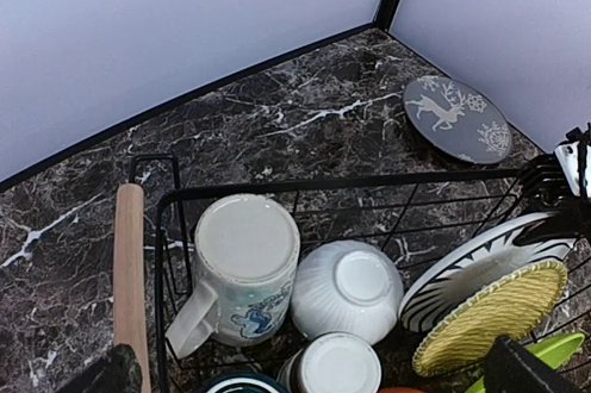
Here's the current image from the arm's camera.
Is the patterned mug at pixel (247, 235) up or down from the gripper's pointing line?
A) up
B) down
B) down
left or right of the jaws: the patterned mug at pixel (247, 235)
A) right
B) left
B) left
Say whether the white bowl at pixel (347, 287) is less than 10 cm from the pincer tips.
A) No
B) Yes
A) No
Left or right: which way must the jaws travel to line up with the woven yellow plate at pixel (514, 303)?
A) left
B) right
B) right
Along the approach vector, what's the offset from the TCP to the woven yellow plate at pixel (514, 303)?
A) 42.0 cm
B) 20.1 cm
B) 20.1 cm
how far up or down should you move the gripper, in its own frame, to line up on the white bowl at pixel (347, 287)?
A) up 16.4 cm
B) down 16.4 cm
B) down 16.4 cm
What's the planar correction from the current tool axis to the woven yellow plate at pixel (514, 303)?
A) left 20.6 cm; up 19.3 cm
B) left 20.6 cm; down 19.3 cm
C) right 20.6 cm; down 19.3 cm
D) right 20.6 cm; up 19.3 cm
C) right 20.6 cm; down 19.3 cm
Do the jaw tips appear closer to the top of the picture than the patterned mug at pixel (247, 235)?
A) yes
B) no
B) no
